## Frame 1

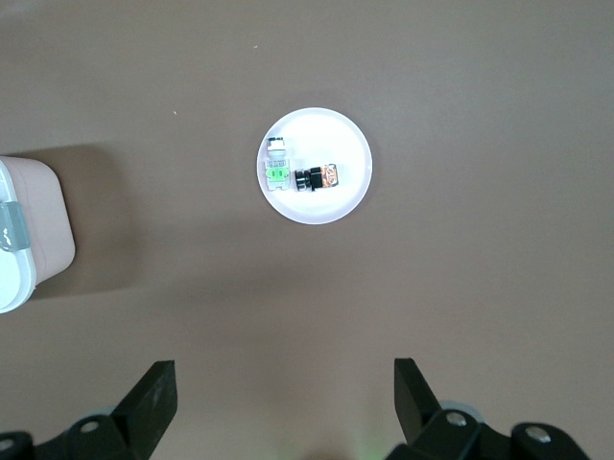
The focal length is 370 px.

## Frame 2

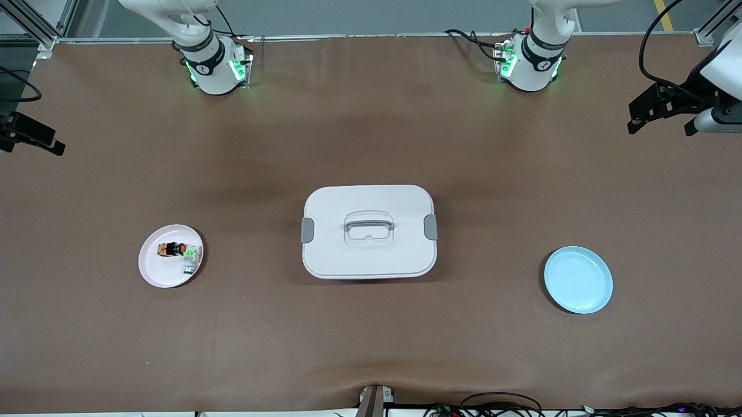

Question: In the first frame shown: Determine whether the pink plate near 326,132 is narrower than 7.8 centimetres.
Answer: No

